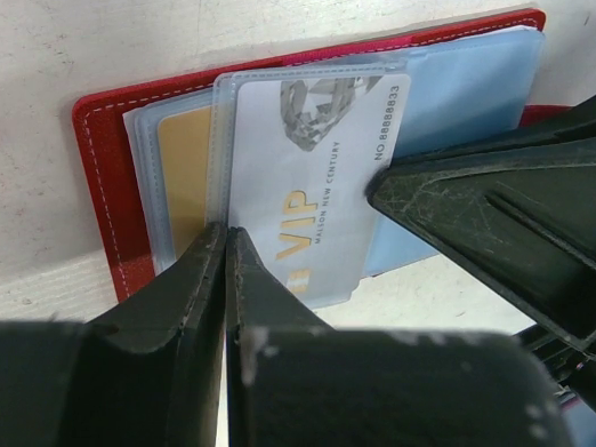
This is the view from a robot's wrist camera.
How far do I shift left or right to line up with the white VIP card? -> 27 mm to the right.
how far forward along the tool axis is the white VIP card relative to the finger tips -> Approximately 23 mm.
